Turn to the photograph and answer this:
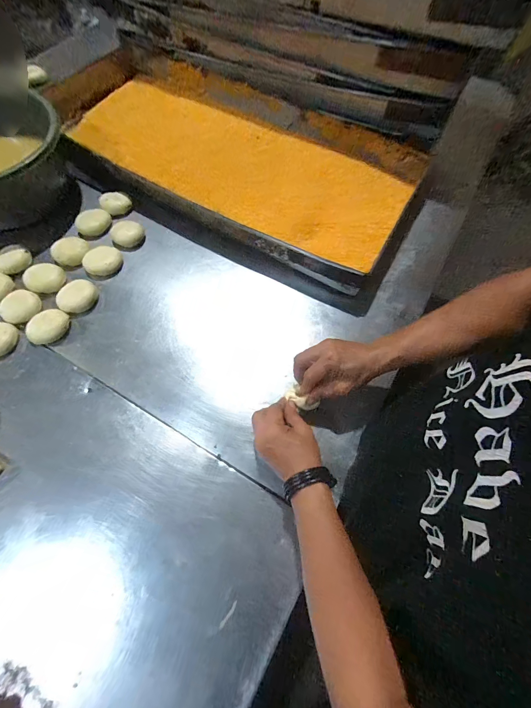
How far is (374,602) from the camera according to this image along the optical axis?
279 mm

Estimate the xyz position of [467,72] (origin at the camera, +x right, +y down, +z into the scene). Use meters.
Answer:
(0.365, -0.509, 0.544)

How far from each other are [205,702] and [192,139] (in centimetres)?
92.9

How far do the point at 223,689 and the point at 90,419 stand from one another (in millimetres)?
375

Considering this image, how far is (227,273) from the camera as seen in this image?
1.870 ft

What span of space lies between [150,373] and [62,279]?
24.7 centimetres

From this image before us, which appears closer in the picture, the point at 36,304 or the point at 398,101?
the point at 36,304

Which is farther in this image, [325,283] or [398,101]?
[398,101]

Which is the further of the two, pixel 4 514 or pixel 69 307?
pixel 69 307

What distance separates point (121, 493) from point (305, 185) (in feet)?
2.159

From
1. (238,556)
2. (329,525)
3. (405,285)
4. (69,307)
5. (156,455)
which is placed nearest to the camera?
(329,525)

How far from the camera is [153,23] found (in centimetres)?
69.1

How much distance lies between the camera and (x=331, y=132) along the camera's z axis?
0.687 meters

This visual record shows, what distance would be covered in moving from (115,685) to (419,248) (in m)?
0.807

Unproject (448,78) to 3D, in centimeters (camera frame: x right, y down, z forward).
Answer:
(34.7, -52.3, 57.0)

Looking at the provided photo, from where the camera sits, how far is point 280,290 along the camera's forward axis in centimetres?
55.2

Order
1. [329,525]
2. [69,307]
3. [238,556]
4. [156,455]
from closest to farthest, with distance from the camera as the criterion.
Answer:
[329,525]
[238,556]
[156,455]
[69,307]

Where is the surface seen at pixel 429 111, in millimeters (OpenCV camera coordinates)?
(329, -487, 604)

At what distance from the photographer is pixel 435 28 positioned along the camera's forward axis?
0.529 m

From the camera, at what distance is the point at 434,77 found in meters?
0.563

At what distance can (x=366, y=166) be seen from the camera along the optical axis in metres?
0.662

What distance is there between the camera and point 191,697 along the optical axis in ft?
1.111

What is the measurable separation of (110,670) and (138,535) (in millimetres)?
136
